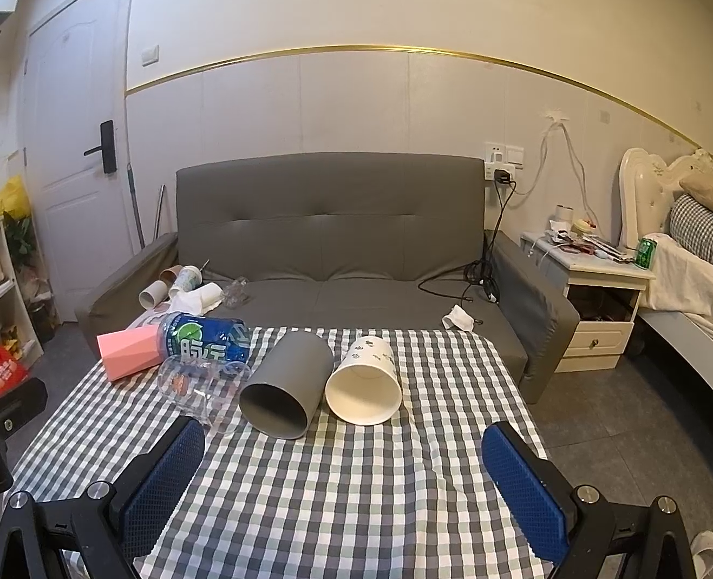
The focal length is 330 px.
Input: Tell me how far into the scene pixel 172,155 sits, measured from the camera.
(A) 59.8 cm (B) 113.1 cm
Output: B
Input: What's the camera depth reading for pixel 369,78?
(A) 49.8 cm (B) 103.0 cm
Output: B
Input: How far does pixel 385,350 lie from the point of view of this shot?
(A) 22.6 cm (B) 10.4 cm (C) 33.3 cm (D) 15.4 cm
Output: C
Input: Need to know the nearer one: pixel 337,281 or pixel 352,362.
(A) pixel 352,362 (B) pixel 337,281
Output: A
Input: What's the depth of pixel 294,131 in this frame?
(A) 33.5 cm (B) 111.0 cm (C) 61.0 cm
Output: B
